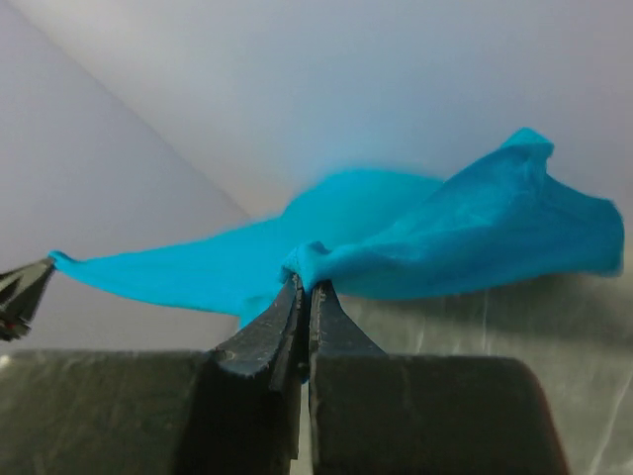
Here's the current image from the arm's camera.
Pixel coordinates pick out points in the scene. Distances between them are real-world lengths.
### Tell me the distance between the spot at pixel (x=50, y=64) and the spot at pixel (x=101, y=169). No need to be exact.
Close to 0.20 metres.

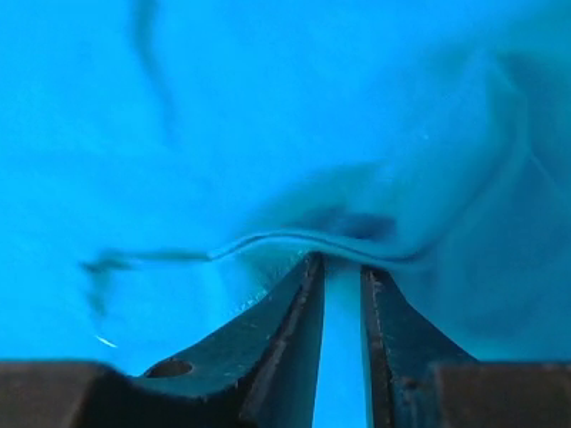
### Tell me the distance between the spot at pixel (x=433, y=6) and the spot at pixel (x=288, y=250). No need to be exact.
Close to 0.08 metres.

